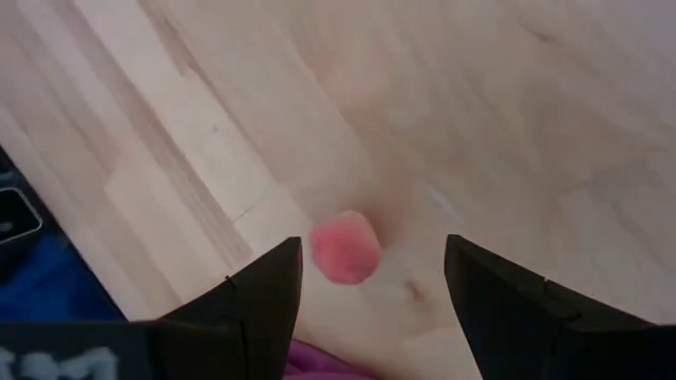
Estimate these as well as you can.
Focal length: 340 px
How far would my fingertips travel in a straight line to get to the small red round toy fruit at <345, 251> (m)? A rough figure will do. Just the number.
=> 0.02
